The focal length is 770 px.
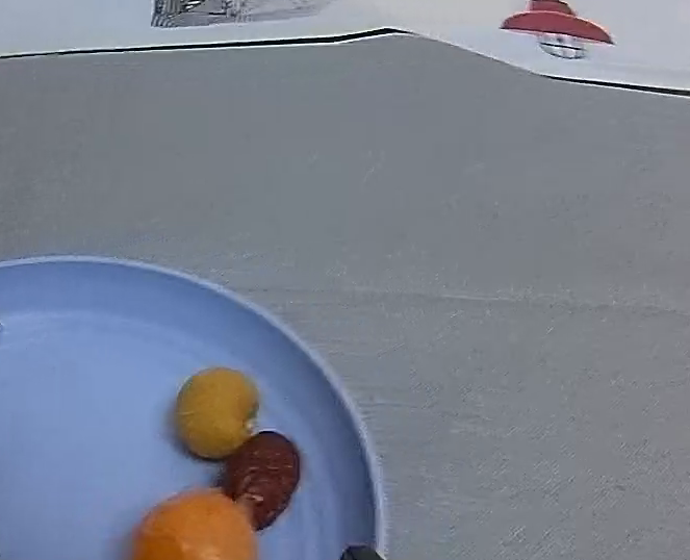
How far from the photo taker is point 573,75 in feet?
1.541

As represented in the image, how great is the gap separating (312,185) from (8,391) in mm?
170

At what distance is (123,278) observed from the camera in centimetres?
26.3

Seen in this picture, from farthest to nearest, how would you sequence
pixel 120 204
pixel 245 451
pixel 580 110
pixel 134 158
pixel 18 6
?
pixel 18 6 > pixel 580 110 > pixel 134 158 > pixel 120 204 > pixel 245 451

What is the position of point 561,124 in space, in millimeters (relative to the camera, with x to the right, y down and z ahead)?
(123, -87, 421)

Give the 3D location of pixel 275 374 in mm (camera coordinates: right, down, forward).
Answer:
(-22, 29, 241)

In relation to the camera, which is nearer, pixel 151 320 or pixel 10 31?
pixel 151 320

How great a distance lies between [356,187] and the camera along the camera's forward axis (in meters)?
0.356

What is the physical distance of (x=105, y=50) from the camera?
449 mm

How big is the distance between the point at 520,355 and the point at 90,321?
15.7cm

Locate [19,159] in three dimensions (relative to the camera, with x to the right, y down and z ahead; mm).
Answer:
(-156, -62, 356)

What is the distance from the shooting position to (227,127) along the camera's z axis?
15.20 inches

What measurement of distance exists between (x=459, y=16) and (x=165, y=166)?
0.255 metres

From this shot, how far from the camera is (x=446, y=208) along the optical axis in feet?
1.147

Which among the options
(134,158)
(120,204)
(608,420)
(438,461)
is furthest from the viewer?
(134,158)

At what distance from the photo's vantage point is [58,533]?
20.5cm

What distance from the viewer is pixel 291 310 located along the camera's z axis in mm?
292

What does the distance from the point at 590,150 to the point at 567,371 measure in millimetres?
165

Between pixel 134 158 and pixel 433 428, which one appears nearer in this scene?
pixel 433 428

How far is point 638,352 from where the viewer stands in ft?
0.964

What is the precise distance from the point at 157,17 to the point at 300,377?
1.086 feet

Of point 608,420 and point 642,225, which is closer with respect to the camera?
point 608,420

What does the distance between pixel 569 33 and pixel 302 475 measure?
40.4 centimetres
